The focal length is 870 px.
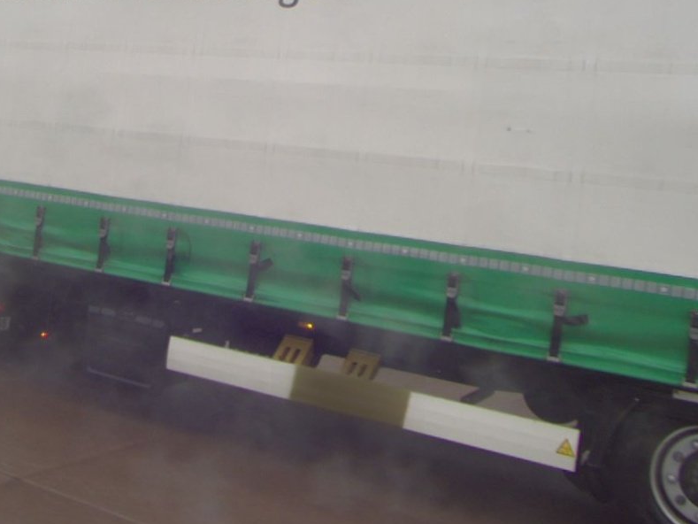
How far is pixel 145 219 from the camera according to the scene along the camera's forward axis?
5.60m

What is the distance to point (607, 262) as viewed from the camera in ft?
15.5

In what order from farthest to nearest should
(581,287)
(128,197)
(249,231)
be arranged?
(128,197), (249,231), (581,287)

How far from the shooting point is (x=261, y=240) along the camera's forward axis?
5417 millimetres

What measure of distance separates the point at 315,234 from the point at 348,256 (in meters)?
0.24

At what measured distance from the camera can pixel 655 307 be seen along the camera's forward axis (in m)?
4.57

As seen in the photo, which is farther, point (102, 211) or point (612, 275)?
point (102, 211)

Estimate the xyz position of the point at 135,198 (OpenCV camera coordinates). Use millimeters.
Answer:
(-1399, -397, 5578)

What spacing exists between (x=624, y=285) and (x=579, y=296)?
30 cm

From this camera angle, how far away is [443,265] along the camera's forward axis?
494 centimetres

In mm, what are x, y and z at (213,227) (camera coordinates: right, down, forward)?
(-838, -201, 5325)

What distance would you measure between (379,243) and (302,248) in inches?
19.1

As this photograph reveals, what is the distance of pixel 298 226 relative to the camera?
536 centimetres

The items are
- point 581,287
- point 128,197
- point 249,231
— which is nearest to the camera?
point 581,287

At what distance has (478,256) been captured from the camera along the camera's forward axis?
500cm

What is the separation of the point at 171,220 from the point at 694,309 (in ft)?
9.67

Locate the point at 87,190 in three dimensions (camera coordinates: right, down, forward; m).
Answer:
(-1.77, -0.46, 5.69)

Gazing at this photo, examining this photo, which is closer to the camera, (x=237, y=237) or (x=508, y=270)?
(x=508, y=270)

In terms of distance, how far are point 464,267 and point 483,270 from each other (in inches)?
5.2

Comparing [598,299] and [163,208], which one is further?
[163,208]

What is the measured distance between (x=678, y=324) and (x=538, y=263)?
0.72 metres

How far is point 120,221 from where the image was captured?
5576 mm

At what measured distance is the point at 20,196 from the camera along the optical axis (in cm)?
589
